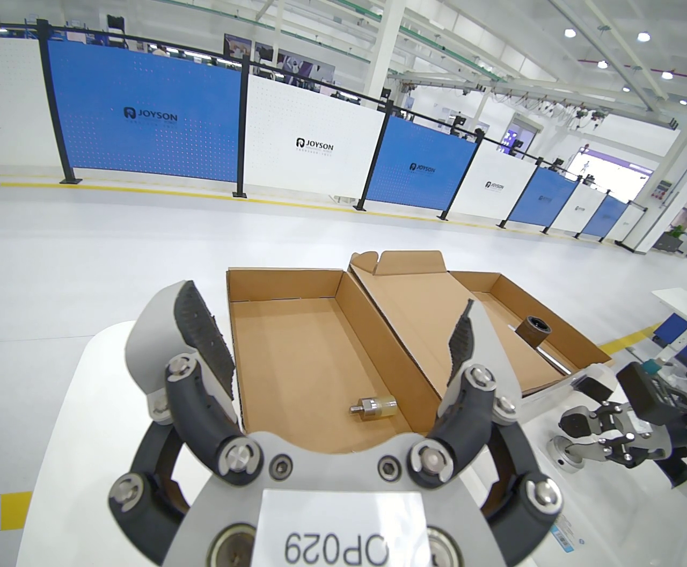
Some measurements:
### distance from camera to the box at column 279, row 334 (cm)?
41 centimeters

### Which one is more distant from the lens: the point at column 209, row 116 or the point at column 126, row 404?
The point at column 209, row 116

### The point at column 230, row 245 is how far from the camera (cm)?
183 centimeters

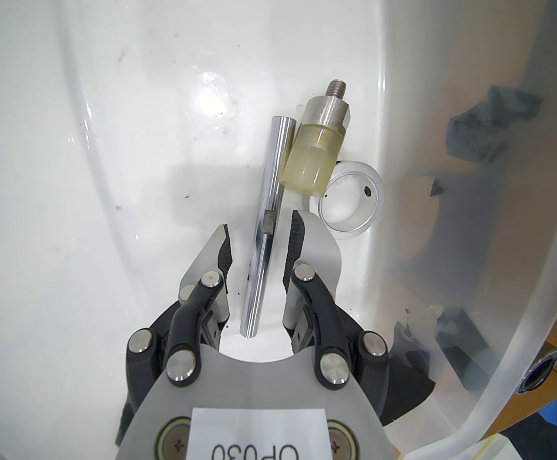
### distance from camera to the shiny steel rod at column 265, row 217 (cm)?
13 centimeters

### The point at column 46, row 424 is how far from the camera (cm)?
19 centimeters

